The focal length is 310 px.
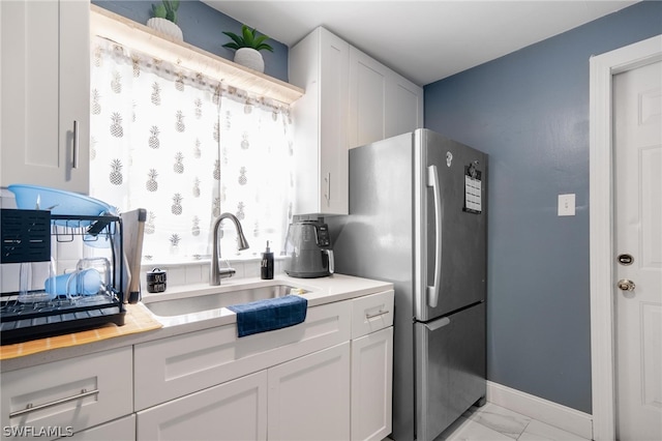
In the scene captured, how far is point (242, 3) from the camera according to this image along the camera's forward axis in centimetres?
169

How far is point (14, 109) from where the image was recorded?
2.96 ft

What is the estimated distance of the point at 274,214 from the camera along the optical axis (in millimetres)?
1994

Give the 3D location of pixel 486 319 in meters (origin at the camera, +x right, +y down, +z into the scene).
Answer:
(1.11, 0.70, 2.18)

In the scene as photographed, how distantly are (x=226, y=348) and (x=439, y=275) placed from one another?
112 centimetres

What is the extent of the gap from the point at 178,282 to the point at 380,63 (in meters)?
2.01

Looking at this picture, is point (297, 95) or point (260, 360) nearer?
point (260, 360)

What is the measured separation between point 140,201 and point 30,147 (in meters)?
0.58

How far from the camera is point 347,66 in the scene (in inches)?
80.0

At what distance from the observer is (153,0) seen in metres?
1.54

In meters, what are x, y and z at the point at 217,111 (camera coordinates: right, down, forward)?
(-0.65, -0.63, 1.76)

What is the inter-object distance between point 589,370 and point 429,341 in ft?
3.36

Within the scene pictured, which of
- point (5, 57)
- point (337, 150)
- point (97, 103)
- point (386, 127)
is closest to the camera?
point (5, 57)

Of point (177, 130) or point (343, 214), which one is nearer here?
point (177, 130)

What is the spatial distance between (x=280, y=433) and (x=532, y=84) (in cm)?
249

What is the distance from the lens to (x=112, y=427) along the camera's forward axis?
32.9 inches

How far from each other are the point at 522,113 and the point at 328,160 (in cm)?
139

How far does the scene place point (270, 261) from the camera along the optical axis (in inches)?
70.6

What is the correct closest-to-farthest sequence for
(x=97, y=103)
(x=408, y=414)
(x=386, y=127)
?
(x=97, y=103) → (x=408, y=414) → (x=386, y=127)

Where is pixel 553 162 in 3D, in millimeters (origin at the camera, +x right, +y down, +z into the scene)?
(1425, -374, 1958)

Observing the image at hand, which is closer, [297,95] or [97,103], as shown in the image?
[97,103]

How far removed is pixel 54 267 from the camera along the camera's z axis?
1193mm

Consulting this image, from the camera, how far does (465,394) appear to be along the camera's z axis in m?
1.91
